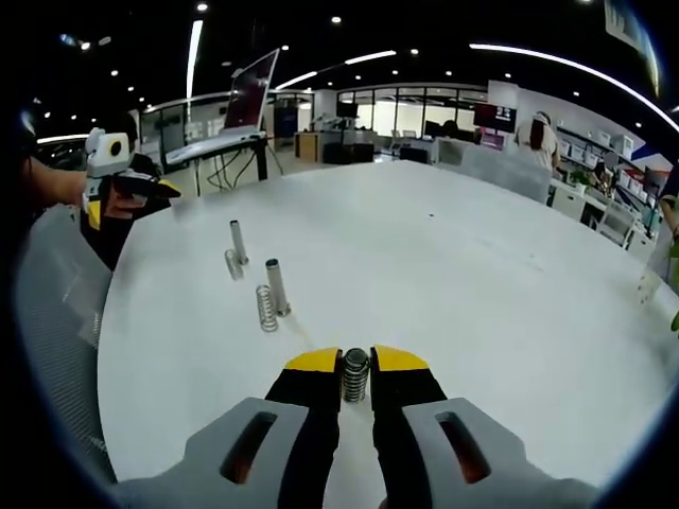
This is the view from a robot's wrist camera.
distance camera point (241, 382)
roughly 14 cm

How far does point (410, 266) lie from the point of view of this shot?
roughly 28 cm

What's the as-the-crow-flies distance from point (518, 303) to point (241, 382)?
roughly 30 cm

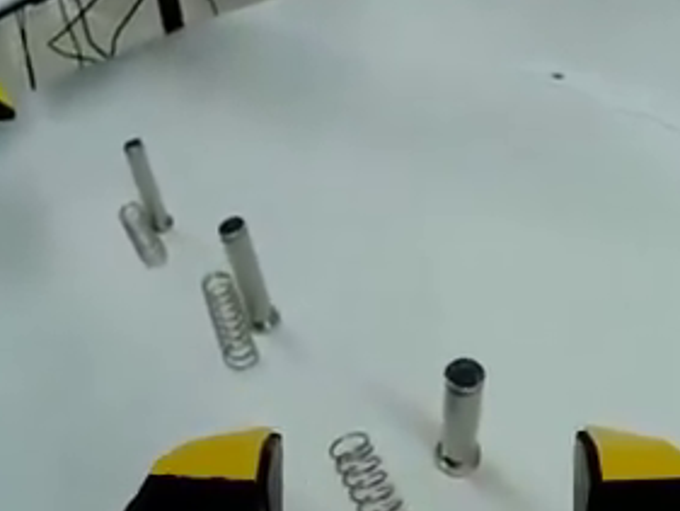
distance camera point (122, 400)
roughly 21 cm

How far does point (407, 291) lie from the point of view of this shot?
roughly 24 cm

What's the as-the-crow-flies distance from point (327, 197) to point (122, 400)?
roughly 17 cm

